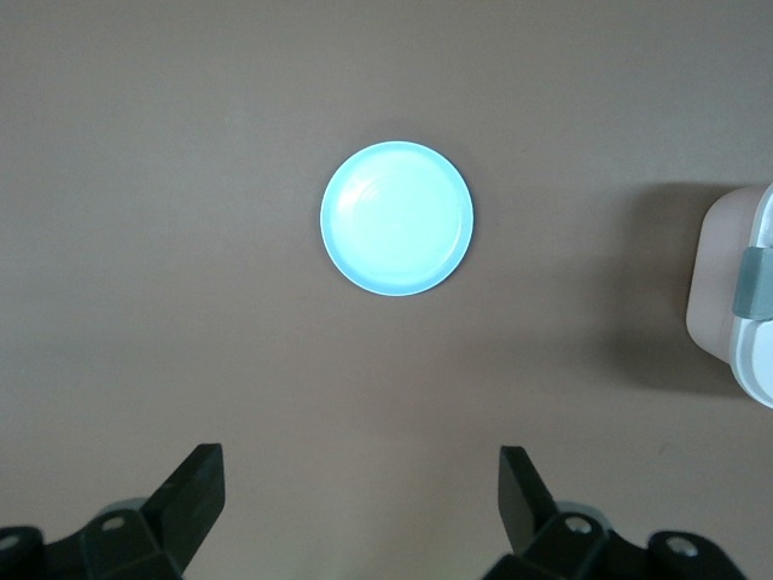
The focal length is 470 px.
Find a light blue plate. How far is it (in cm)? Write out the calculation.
Position in the image: (395, 216)
Edge pixels: (396, 141), (396, 295)
Apparent size = 295 - 141 = 154 px
True size ≈ 18.5 cm
Distance = focal length · true size / apparent size = 470 · 18.5 / 154 = 56.5 cm
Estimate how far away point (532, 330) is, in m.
0.593
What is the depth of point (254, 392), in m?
0.636
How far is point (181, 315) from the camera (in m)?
0.627
